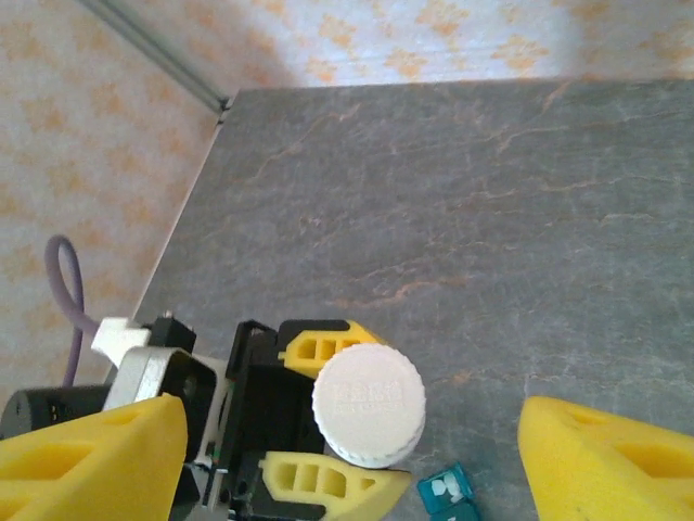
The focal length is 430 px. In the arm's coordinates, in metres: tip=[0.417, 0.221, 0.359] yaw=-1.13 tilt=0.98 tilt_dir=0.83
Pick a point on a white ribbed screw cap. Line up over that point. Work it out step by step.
White ribbed screw cap: pixel (370, 398)
Spot straight below the gripper: (544, 440)
Gap right in the picture ≈ -0.023 m
Gap up in the picture ≈ 0.010 m
Picture right, in the arm's axes = (cos(yaw), sin(yaw)) = (cos(-1.13), sin(-1.13)) = (0.427, -0.904)
Picture up, in the arm's axes = (-sin(yaw), cos(yaw)) = (0.904, 0.427)
Move = gap right * picture right + gap up * picture up = -0.023 * (0.427, -0.904) + 0.010 * (0.904, 0.427) = (-0.001, 0.025) m
New position = tip + move = (0.417, 0.221) + (-0.001, 0.025) = (0.416, 0.246) m
Length of the move = sqrt((-0.001)^2 + 0.025^2) = 0.025 m
Lined up before moving (within 0.02 m)? 0.025 >= 0.02, so no
